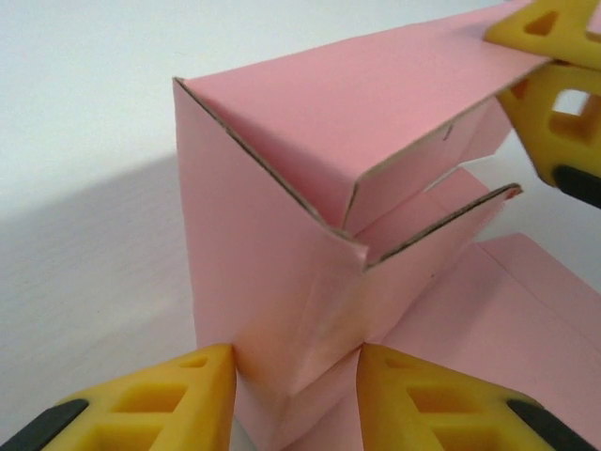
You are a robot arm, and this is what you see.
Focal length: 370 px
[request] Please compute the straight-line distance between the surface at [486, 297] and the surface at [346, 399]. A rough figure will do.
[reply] About 9 centimeters.
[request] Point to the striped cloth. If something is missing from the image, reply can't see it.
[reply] can't see it
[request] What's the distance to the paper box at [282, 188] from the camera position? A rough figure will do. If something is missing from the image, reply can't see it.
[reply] About 5 centimeters.
